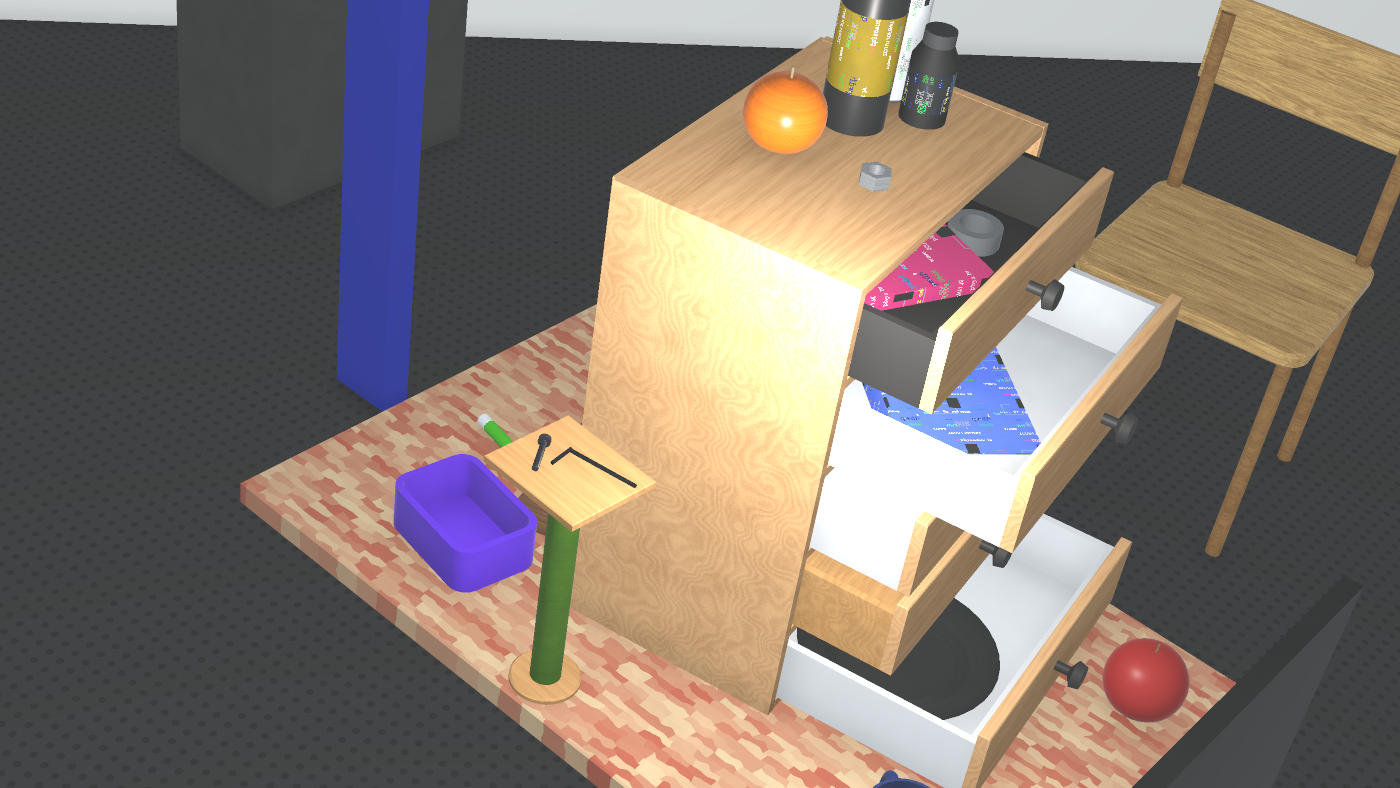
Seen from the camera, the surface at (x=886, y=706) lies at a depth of 1.75 metres.
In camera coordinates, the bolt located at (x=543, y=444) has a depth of 1.67 metres.
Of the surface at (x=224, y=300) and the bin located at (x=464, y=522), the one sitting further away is the surface at (x=224, y=300).
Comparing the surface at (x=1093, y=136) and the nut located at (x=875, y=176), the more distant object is the surface at (x=1093, y=136).
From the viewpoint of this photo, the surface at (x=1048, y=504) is 1.64 metres away.
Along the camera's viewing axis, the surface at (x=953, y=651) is 1.90 metres out.
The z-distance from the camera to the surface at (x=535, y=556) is 1.95 metres.
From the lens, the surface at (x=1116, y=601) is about 3.42 metres away.
